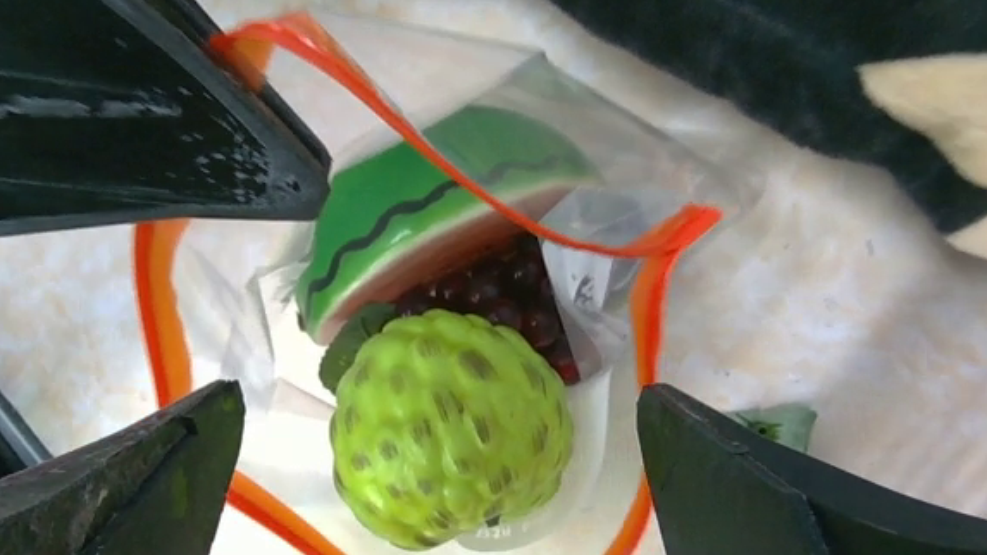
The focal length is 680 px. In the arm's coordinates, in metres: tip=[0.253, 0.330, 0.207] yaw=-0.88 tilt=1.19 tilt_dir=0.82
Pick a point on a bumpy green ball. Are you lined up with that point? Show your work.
Bumpy green ball: at (452, 421)
Going straight down, the gripper lands at: (490, 422)
Gap right in the image ≈ -0.010 m
Gap up in the image ≈ 0.000 m
Image right, in the arm's axes = (cos(yaw), sin(yaw)) = (cos(-0.88), sin(-0.88)) = (0.637, -0.771)
Image up, in the arm's axes = (-sin(yaw), cos(yaw)) = (0.771, 0.637)
Move = gap right · image right + gap up · image up = -0.010 · (0.637, -0.771) + 0.000 · (0.771, 0.637) = (-0.006, 0.008) m
Target = tip + move = (0.253, 0.330) + (-0.006, 0.008) = (0.247, 0.338) m
Distance to move = √((-0.006)² + 0.008²) = 0.010 m
Lined up (within 0.02 m)? 0.010 < 0.02, so yes
